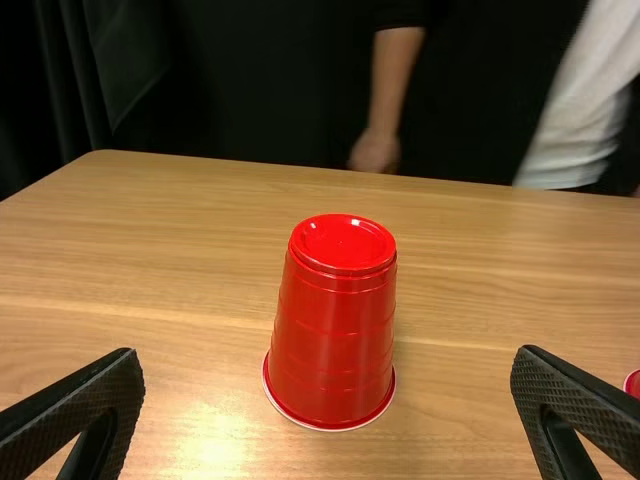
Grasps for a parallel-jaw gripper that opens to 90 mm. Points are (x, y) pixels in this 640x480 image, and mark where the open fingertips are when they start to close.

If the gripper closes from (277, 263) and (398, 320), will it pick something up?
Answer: Yes

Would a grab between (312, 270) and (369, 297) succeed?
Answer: No

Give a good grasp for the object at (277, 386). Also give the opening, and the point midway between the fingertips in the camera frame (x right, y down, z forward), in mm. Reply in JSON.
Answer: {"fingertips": [[264, 284], [413, 303]], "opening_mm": 88, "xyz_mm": [9, 33, 232]}

